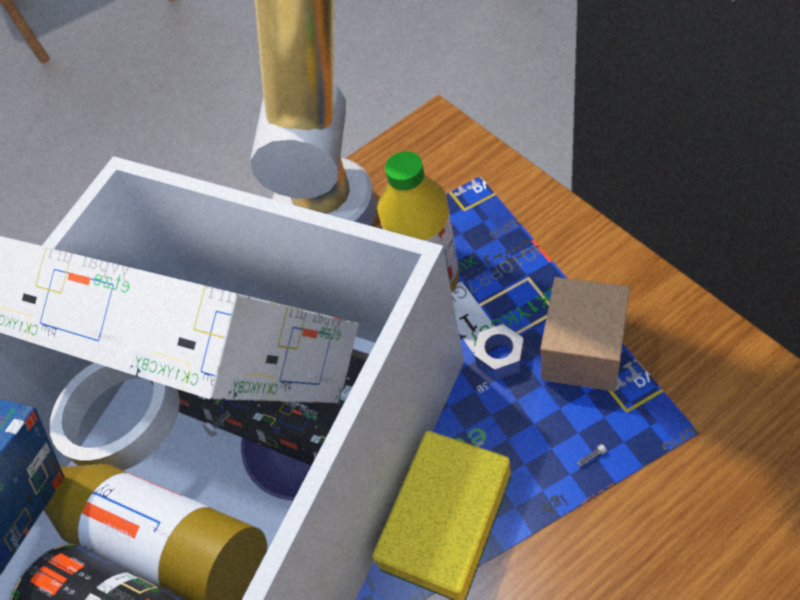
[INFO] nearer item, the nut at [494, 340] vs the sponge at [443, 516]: the sponge
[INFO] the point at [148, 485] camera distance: 56 cm
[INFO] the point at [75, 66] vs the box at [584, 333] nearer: the box at [584, 333]
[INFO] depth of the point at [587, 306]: 65 cm
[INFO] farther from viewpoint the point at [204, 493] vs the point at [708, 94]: the point at [708, 94]
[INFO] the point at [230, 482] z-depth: 67 cm
